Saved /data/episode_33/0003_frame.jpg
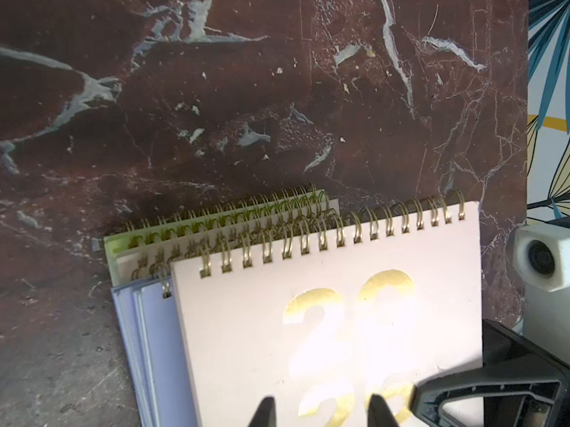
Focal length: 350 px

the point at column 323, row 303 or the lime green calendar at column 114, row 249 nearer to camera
The point at column 323, row 303 is in front.

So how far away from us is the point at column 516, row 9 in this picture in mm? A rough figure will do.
The camera is 437 mm from the point at column 516, row 9.

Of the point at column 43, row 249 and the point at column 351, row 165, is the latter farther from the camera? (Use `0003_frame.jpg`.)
yes

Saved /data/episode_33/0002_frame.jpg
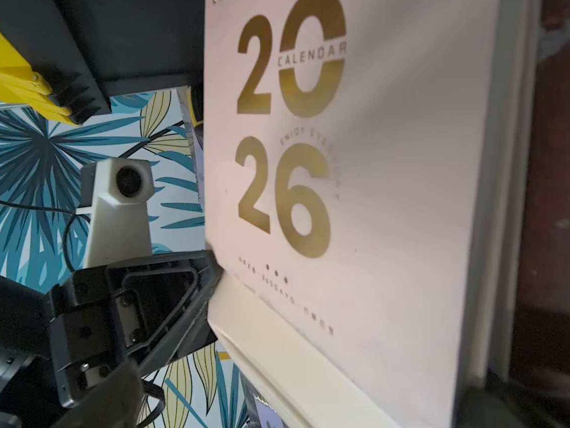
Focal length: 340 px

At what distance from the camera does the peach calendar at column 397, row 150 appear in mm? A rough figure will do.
The depth is 90 mm.

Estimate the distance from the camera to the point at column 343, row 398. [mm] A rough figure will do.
The camera is 128 mm from the point at column 343, row 398.

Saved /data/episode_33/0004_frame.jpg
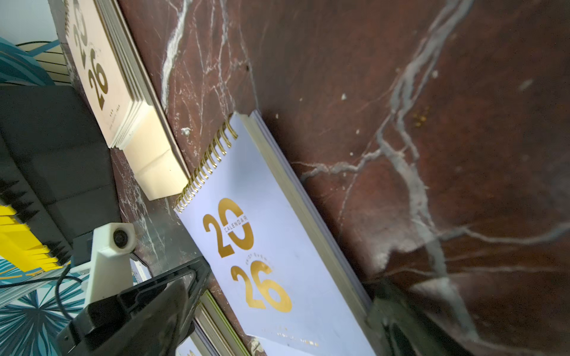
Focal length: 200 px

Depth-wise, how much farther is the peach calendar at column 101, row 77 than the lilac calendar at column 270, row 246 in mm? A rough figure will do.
81 mm, approximately.

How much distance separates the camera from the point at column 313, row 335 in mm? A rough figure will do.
117 mm.

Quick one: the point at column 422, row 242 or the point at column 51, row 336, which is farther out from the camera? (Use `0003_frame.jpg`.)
The point at column 51, row 336 is farther.

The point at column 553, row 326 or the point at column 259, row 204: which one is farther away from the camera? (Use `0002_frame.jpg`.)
The point at column 259, row 204, by depth.

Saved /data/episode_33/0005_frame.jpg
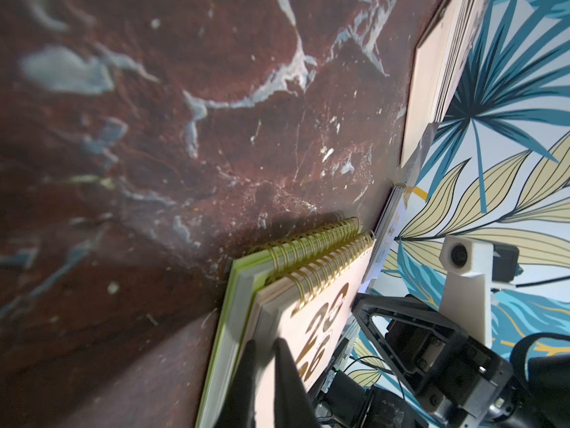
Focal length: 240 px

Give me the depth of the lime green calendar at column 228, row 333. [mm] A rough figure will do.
100 mm, roughly.

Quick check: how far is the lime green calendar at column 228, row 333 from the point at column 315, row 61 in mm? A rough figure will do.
Just about 112 mm.

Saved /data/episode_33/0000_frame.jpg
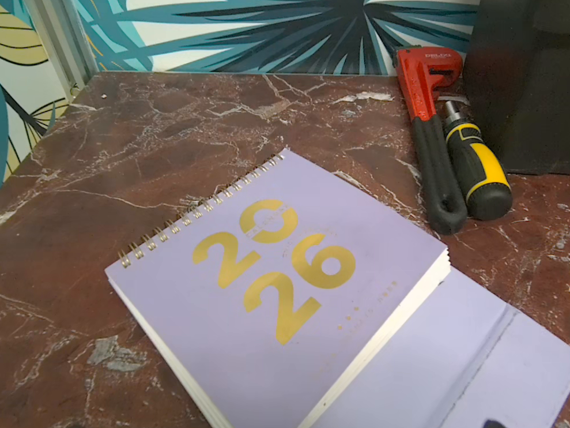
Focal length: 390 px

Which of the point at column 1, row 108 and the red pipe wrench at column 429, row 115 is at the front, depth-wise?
It's the red pipe wrench at column 429, row 115.

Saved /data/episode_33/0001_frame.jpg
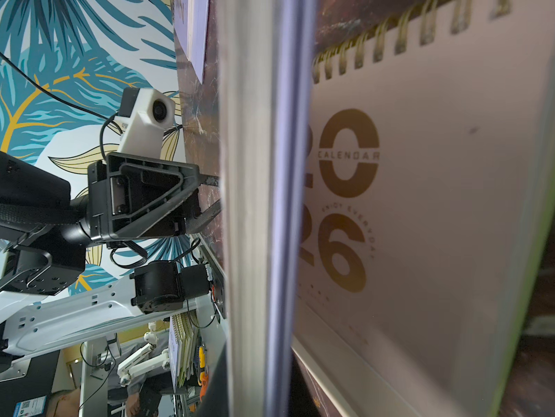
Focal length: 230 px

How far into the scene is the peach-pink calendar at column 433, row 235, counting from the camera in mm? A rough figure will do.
Approximately 84 mm.

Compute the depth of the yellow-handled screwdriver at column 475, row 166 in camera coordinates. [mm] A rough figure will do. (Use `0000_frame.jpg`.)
257 mm.

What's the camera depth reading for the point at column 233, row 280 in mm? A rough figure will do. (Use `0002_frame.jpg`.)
Roughly 188 mm.

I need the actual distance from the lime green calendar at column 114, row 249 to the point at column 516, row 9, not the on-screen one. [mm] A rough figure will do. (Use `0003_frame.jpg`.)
About 545 mm.

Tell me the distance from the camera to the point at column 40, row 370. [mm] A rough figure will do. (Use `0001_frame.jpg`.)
Roughly 688 mm from the viewpoint.

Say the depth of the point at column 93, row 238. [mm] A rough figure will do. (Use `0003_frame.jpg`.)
The depth is 203 mm.

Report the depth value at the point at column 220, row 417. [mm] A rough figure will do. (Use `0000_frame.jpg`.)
About 170 mm from the camera.

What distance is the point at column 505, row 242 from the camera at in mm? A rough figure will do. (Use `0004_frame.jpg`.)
Estimated at 62 mm.

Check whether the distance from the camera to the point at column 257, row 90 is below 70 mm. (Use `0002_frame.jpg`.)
no

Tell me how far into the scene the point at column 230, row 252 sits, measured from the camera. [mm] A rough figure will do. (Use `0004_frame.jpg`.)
Depth: 155 mm.

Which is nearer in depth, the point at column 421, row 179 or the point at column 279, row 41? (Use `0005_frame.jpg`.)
The point at column 279, row 41 is in front.

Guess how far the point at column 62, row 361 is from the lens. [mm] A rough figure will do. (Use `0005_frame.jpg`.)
56 mm from the camera.

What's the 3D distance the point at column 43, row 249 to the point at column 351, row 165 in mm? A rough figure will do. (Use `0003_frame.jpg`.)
It comes to 219 mm.

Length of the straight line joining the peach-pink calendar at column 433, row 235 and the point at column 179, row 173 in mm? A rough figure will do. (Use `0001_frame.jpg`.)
Around 157 mm.

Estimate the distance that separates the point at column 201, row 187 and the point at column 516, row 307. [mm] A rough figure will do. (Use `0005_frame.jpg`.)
My estimate is 717 mm.

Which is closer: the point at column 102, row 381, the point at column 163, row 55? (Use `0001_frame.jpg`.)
The point at column 163, row 55 is nearer the lens.

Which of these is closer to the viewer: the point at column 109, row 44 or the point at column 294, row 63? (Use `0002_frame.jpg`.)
The point at column 294, row 63 is closest.

